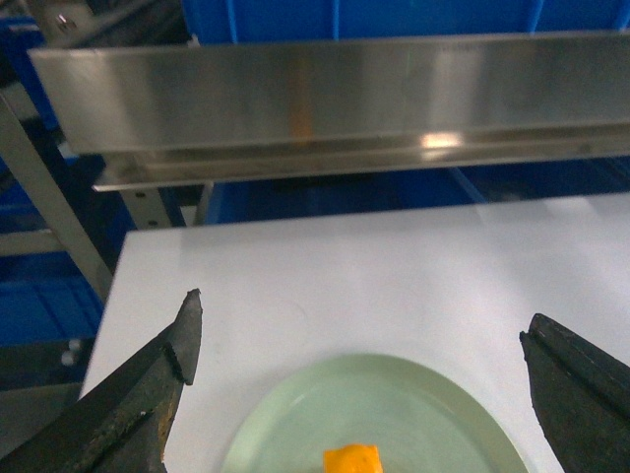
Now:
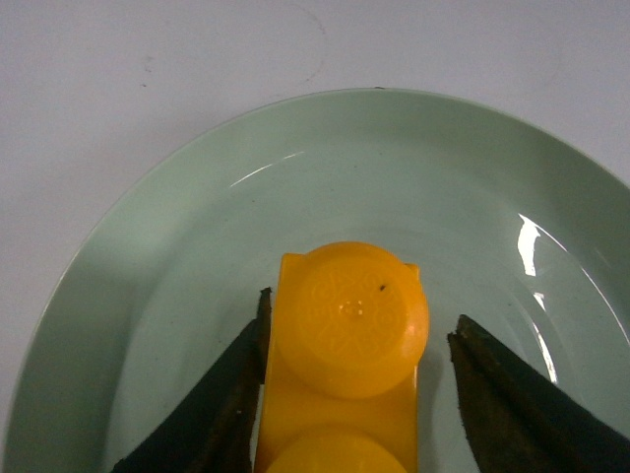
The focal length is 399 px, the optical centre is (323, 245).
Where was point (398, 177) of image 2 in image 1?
[360, 393]
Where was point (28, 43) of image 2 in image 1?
hidden
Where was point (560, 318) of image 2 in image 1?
[447, 451]
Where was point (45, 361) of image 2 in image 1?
out of view
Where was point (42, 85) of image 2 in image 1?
hidden
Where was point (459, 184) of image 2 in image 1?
[388, 391]
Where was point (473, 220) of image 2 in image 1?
[399, 408]
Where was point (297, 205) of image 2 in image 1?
[315, 417]
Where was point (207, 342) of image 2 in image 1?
out of view
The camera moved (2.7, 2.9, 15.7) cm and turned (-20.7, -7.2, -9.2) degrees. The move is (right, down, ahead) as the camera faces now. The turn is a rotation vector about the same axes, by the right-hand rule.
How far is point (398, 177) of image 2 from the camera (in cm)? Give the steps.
Match in image 1: (360, 393)
Lens distortion: small
Without the rotation = (360, 393) rotated by (20.7, 7.2, 9.2) degrees = (396, 252)
Shift in y = 252 - 177 = 75 px
Pixels from centre = 252 - 245 = 7 px
Depth = (focal length × move down - pixels from centre × move ahead) / shift = (399 × 2.9 - 7 × 15.7) / 75 = (1157.1 - 109.9) / 75 = 1047.2 / 75 = 14.0 cm
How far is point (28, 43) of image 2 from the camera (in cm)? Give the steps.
Match in image 1: hidden, so can't triangulate
Estimated depth ≈ 16.7 cm
